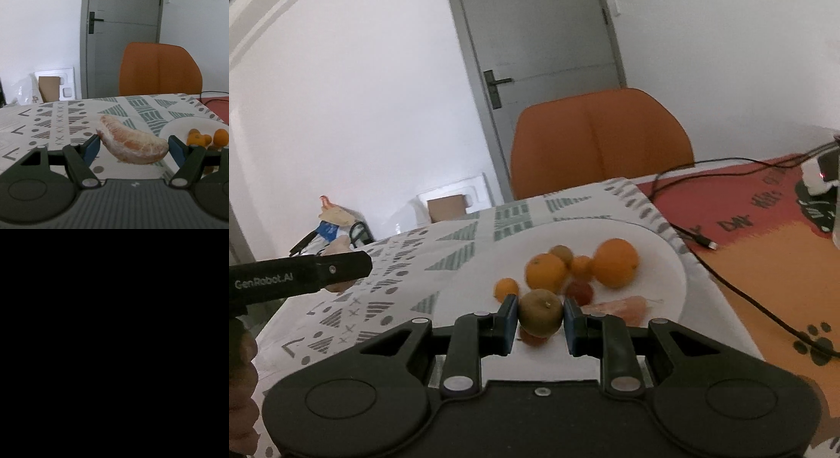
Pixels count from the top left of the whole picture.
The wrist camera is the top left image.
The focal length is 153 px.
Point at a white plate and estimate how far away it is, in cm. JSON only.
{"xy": [177, 126], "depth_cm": 30.7}
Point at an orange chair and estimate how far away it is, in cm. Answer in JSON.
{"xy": [159, 69], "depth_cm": 76.9}
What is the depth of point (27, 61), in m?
1.255
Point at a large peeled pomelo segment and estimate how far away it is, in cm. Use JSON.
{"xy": [132, 143], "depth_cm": 12.9}
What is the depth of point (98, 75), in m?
1.595
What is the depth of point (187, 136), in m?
0.300
